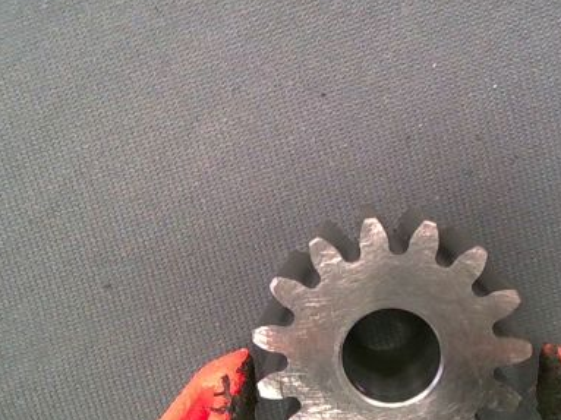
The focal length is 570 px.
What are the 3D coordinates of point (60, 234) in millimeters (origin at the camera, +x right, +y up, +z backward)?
(-41, -5, -111)

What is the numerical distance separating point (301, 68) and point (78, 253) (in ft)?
0.178

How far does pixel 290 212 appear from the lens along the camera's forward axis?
0.346 ft

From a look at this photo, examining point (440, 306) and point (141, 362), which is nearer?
point (440, 306)

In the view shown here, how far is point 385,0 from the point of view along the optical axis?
0.331 feet

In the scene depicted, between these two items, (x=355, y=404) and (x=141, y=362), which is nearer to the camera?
(x=355, y=404)

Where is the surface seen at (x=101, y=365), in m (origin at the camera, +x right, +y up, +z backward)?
(-0.034, -0.030, -0.112)

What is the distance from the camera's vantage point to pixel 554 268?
10.1 centimetres

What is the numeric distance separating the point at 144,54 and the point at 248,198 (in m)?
0.032

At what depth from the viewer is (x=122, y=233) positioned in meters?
0.109

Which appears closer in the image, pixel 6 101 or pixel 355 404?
pixel 355 404

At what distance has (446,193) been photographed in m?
0.102

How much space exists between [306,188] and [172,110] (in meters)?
0.028

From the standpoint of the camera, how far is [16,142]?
0.110 metres

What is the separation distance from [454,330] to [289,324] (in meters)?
0.025

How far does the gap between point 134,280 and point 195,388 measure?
33 millimetres

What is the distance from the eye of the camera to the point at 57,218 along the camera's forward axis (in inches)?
4.36

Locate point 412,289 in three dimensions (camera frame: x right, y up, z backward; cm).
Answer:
(1.9, -1.2, -8.0)

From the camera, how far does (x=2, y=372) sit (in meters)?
0.114

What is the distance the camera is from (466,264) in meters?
0.079
